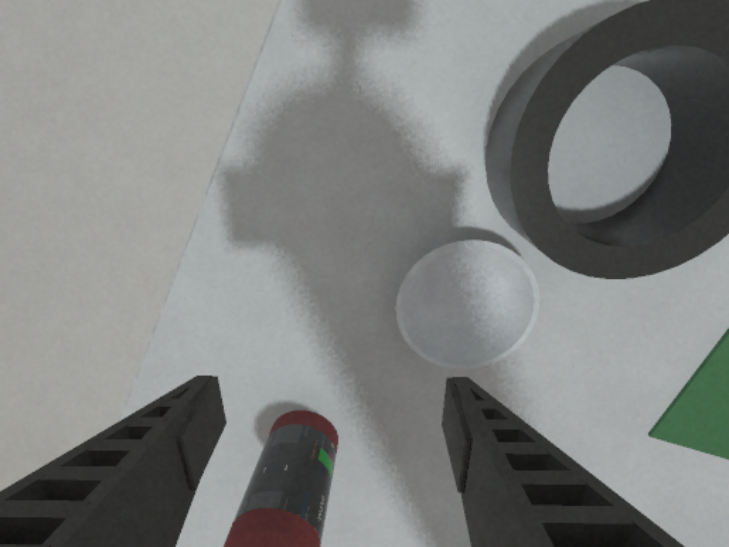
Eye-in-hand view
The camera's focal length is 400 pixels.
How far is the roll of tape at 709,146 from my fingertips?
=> about 0.199 m
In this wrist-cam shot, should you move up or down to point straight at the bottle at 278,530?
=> down
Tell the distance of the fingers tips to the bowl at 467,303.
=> about 0.146 m
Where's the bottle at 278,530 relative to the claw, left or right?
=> left
